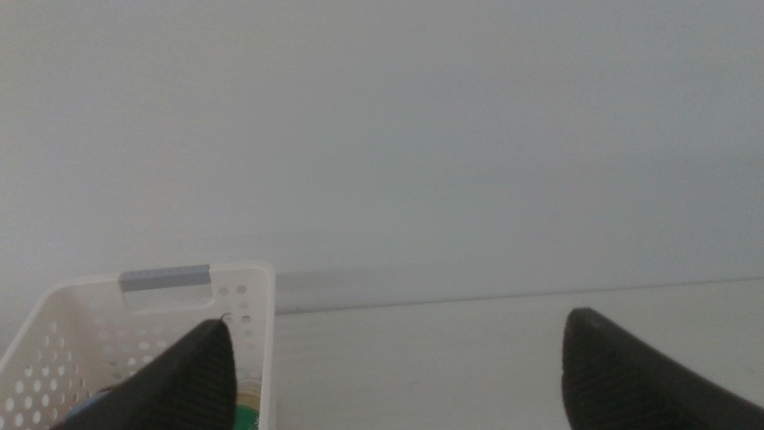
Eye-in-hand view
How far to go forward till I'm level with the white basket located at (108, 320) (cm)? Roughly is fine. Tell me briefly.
It's 29 cm.
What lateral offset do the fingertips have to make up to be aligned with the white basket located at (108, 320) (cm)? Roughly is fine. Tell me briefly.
It's 23 cm left.
